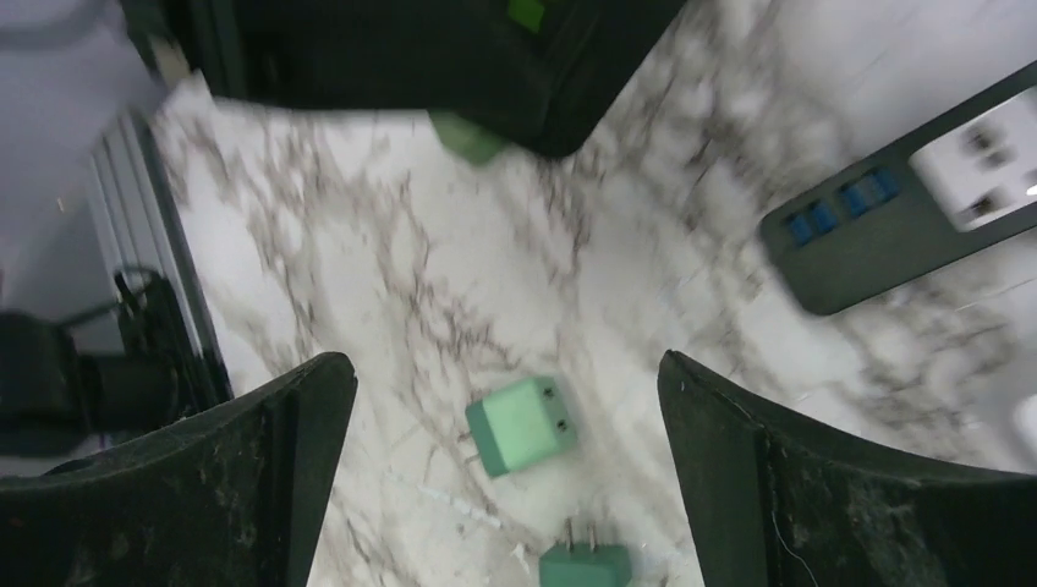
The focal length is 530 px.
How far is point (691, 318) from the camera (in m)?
0.261
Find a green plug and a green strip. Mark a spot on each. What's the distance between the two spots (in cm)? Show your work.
Green plug: at (520, 424), depth ≈ 26.8 cm
Green strip: at (481, 428), depth ≈ 27.7 cm
Difference in the image plane ≈ 2.1 cm
Depth difference = 27.7 - 26.8 = 0.9 cm
Distance = √(difference in the image plane² + depth difference²) = √(2.1² + 0.9²) = 2.3 cm
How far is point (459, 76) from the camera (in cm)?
14.1
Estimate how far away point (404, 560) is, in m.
0.323
